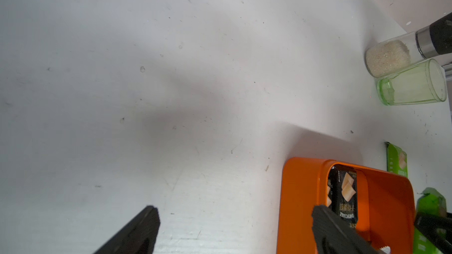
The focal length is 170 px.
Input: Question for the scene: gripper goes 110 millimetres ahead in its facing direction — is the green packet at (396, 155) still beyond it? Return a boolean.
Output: True
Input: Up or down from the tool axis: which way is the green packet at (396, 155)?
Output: It's down in the gripper's frame.
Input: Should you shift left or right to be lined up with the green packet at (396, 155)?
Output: Pretty sure it's right.
